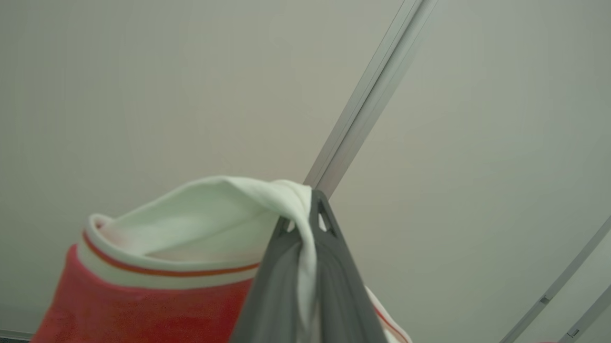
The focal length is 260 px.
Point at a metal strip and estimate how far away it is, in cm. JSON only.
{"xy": [389, 63], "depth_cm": 42.2}
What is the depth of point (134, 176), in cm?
37.5
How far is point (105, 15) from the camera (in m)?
0.299
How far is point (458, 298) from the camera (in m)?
0.710
